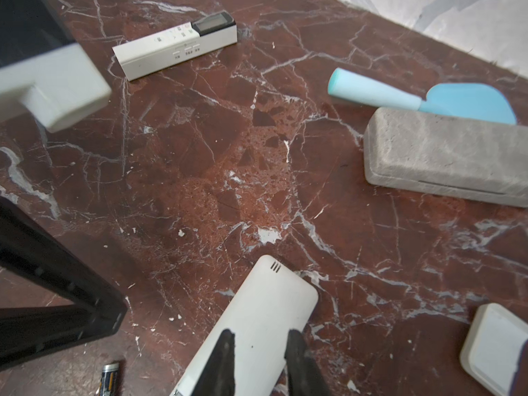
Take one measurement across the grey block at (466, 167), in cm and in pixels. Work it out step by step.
True size: about 7.0 cm
Edge pixels: (462, 197), (473, 120)
Size in pixels = sqrt((473 - 462)^2 + (197 - 120)^2) = 78 px
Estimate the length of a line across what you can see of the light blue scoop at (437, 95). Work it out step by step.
True size: about 20.2 cm
Edge pixels: (329, 82), (510, 105)
Size in pixels = sqrt((510 - 329)^2 + (105 - 82)^2) = 182 px
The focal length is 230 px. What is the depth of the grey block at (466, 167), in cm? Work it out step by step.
Distance from the camera = focal length * true size / size in pixels = 230 * 7.0 / 78 = 20.6 cm
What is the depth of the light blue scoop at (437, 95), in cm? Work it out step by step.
Distance from the camera = focal length * true size / size in pixels = 230 * 20.2 / 182 = 25.5 cm
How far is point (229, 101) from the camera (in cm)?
27.7
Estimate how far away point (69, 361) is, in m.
0.17
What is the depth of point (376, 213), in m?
0.22
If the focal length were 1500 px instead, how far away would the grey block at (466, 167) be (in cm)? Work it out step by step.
Distance from the camera = focal length * true size / size in pixels = 1500 * 7.0 / 78 = 134.6 cm
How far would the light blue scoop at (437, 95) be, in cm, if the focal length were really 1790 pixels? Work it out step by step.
Distance from the camera = focal length * true size / size in pixels = 1790 * 20.2 / 182 = 198.7 cm
